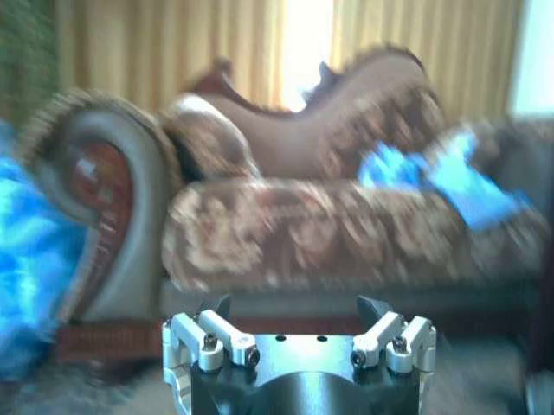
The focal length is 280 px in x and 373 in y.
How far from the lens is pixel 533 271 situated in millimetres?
957

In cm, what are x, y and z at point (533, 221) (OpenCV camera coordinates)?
(88.3, 3.0, 97.8)

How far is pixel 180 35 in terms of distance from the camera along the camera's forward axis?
191.8cm

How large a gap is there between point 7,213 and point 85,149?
313 mm

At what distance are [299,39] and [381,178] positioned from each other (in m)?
1.510

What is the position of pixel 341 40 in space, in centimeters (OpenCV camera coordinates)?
(48.7, -103.3, 227.0)

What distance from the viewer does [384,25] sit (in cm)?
234.8

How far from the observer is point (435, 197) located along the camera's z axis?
927mm

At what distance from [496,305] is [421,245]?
0.470 meters

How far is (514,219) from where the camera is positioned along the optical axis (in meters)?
0.958

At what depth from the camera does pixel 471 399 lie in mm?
892

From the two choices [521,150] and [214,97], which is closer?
[521,150]

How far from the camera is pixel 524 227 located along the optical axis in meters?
0.961

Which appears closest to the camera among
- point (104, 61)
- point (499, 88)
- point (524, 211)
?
point (524, 211)

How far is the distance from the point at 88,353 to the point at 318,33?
220.4cm

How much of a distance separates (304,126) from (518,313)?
1.177 meters

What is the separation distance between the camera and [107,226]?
2.418ft

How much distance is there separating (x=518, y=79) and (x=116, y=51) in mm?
3341

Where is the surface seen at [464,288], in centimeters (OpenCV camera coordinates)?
(66.7, 21.3, 101.9)

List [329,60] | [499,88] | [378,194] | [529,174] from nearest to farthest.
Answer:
[378,194] → [529,174] → [329,60] → [499,88]

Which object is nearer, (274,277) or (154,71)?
(274,277)

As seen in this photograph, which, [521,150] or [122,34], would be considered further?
[122,34]

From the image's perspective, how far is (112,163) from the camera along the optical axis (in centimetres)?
73.5
